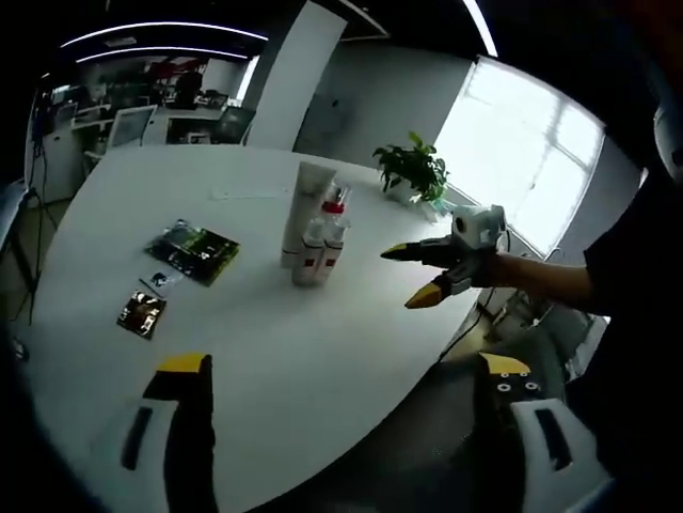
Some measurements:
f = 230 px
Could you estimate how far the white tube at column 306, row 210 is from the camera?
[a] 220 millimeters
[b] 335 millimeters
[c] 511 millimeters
b
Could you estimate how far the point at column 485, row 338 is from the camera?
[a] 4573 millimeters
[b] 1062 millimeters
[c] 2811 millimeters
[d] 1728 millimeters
d
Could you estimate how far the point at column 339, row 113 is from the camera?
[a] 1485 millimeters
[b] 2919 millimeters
b
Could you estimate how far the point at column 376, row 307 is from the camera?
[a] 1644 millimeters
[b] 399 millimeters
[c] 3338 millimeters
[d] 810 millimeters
b
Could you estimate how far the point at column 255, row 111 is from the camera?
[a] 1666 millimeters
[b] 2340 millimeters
a
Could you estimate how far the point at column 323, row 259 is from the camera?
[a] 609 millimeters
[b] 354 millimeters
b
